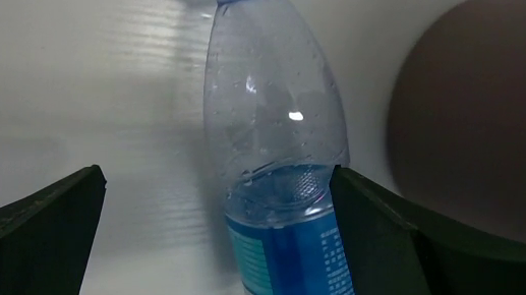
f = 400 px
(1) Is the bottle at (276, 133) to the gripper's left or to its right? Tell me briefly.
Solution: Right!
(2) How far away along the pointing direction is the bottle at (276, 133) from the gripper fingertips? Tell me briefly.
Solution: 3.0 centimeters more.
